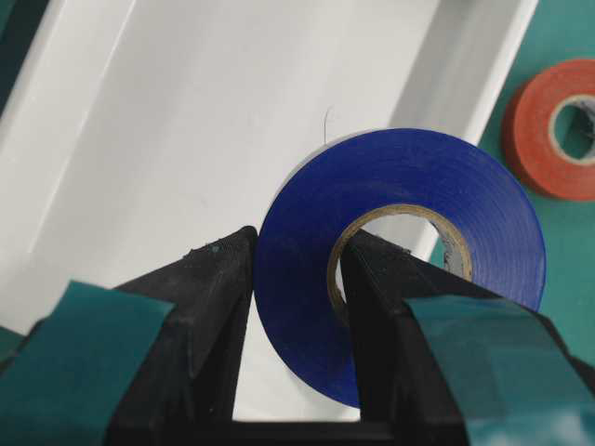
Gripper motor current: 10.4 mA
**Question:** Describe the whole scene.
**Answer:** A gripper with dark fingers and teal parts is at a large roll of tape in the foreground. Behind it is a shallow, pale tray on a green surface, with a smaller roll of tape lying to the right.

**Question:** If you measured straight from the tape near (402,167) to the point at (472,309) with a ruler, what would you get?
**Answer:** The distance is about 5.0 centimeters.

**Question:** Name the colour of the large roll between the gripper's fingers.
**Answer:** The large roll is dark blue.

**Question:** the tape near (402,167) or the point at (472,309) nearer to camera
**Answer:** Looks like the point at (472,309).

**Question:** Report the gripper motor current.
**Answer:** 10.4 mA

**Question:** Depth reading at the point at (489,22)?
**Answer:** The depth is 31.5 centimeters.

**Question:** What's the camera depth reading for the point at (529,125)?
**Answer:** Somewhere near 31.0 centimeters.

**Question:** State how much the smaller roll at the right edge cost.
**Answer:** Can't tell from a photo.

